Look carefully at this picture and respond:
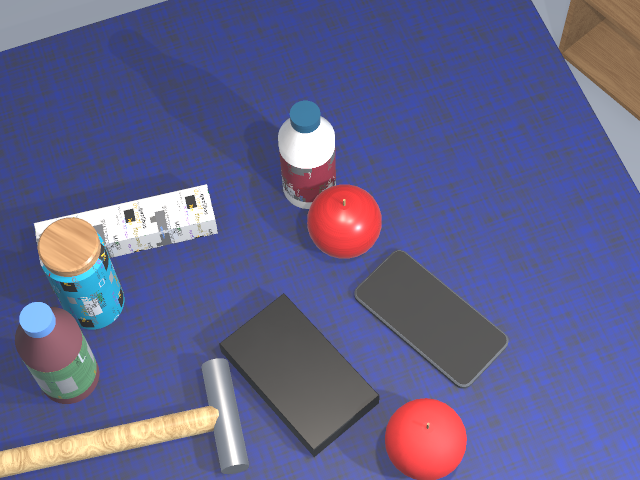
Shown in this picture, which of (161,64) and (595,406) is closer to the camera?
(595,406)

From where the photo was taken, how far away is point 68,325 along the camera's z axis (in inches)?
45.04

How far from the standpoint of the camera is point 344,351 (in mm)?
1250

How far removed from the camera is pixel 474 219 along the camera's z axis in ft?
4.31

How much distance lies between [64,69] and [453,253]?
493mm

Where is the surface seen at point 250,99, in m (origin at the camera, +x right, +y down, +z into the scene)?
(-0.078, -0.158, 1.389)

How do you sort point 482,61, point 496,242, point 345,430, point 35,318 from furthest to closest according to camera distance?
point 482,61 > point 496,242 > point 345,430 > point 35,318

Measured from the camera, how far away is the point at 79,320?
4.078 ft

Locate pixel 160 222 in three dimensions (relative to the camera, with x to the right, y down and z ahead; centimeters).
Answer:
(-16.5, -1.8, 128.3)

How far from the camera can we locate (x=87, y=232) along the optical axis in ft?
3.81

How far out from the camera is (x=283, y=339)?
1232mm

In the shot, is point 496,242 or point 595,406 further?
point 496,242

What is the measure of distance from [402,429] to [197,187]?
346 mm

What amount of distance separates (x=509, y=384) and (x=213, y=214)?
348 mm

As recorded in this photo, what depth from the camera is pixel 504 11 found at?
4.712ft

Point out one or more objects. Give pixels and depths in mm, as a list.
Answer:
- box [299, 374]: 1215 mm

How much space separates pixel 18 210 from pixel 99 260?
0.21 meters

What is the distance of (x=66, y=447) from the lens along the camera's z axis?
1185 millimetres
